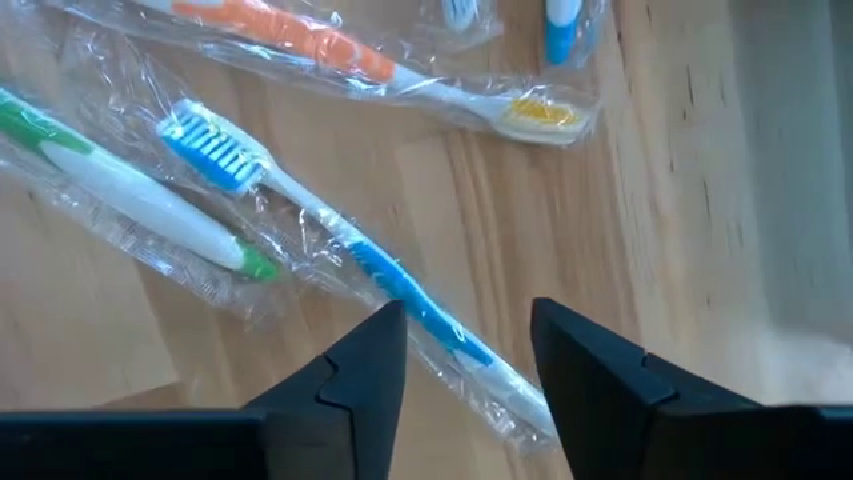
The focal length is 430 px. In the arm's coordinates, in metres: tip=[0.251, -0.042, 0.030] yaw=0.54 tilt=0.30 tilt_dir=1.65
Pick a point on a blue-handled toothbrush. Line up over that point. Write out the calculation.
Blue-handled toothbrush: at (401, 286)
Where the gripper would land: (450, 284)
Error right in the image ≈ -0.016 m
Error up in the image ≈ 0.000 m
Image right, in the arm's axes = (cos(yaw), sin(yaw)) = (cos(0.54), sin(0.54)) = (0.858, 0.514)
Image up, in the arm's axes = (-sin(yaw), cos(yaw)) = (-0.514, 0.858)
Move = error right × image right + error up × image up = -0.016 × (0.858, 0.514) + 0.000 × (-0.514, 0.858) = (-0.014, -0.008) m
Target = tip + move = (0.251, -0.042) + (-0.014, -0.008) = (0.237, -0.050) m
Distance to move = √((-0.014)² + (-0.008)²) = 0.016 m
Lined up before the move (within 0.02 m)? 0.016 < 0.02, so yes
